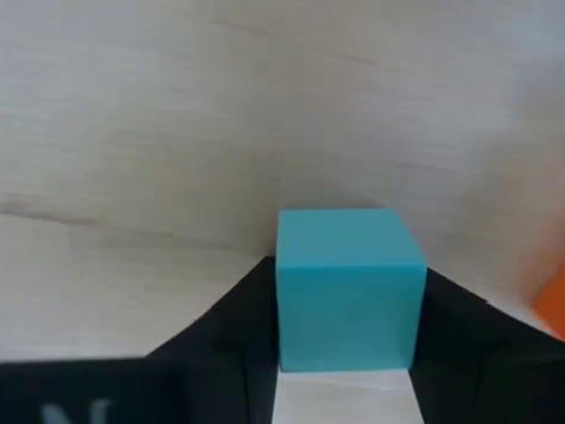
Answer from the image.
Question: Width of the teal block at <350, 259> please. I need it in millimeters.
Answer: 30

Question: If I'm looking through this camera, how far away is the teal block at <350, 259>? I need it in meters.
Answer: 0.079

